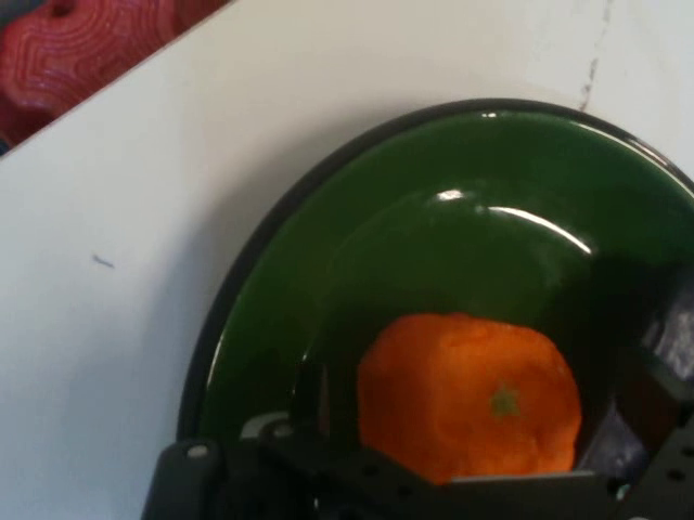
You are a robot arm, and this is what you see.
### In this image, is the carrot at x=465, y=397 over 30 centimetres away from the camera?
No

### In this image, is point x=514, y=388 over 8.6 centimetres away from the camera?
Yes

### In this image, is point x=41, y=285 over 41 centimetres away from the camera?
No

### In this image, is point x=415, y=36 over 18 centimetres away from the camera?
Yes

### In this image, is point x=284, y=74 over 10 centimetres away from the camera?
Yes

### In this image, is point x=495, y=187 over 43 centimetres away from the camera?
No

